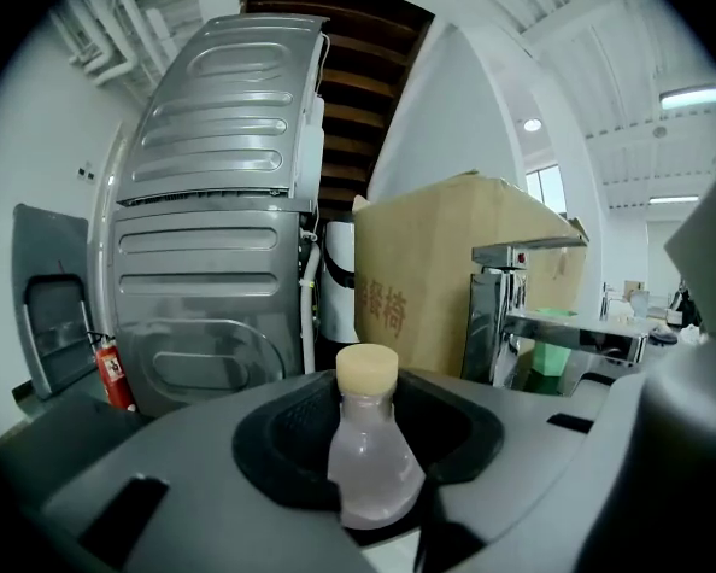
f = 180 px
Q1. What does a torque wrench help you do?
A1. It helps you tighten a bolt or nut to a specific torque.

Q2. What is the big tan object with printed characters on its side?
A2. It is a large cardboard box.

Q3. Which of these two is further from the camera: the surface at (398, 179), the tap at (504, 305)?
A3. The surface at (398, 179) sits farther back.

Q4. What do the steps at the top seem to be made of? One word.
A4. Wood

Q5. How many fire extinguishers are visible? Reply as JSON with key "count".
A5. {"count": 1}

